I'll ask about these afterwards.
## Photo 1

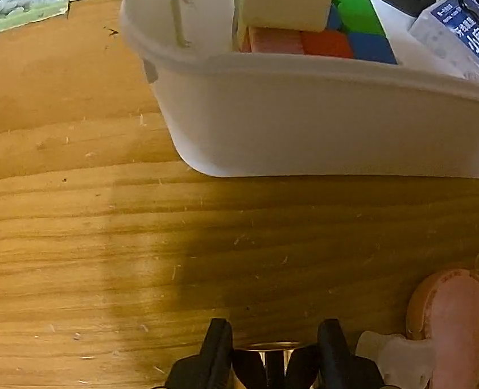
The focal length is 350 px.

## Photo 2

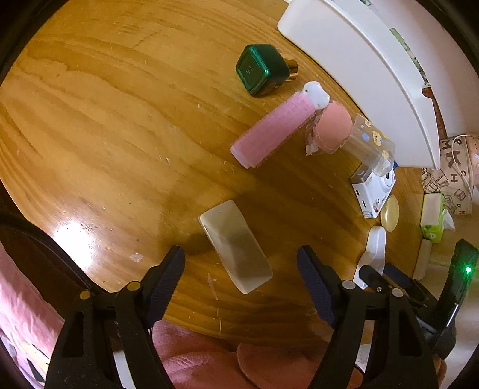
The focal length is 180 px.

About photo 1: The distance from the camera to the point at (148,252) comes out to fourteen centimetres.
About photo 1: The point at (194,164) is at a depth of fourteen centimetres.
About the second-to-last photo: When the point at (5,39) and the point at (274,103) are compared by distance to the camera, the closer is the point at (274,103).
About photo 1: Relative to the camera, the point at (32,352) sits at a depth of twelve centimetres.
